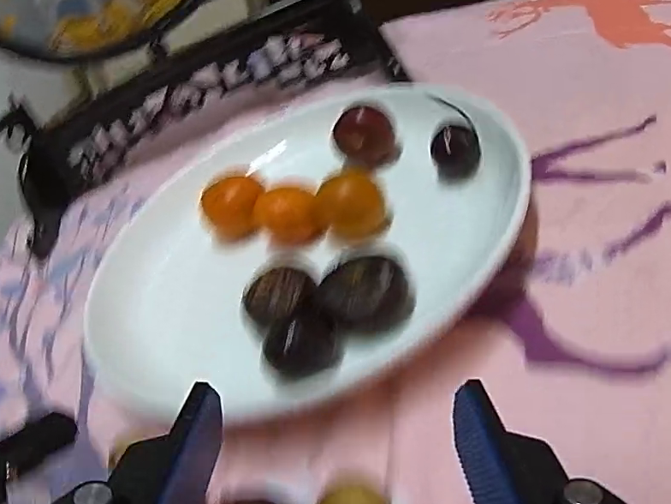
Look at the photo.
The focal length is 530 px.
> Which thirds line would the white plate near (165, 324) have to cross the centre of the frame to reach: right or left?
right
> Pushed sideways the long way to the frame's border, which border does the white plate near (165, 324) hit, left or right?
right
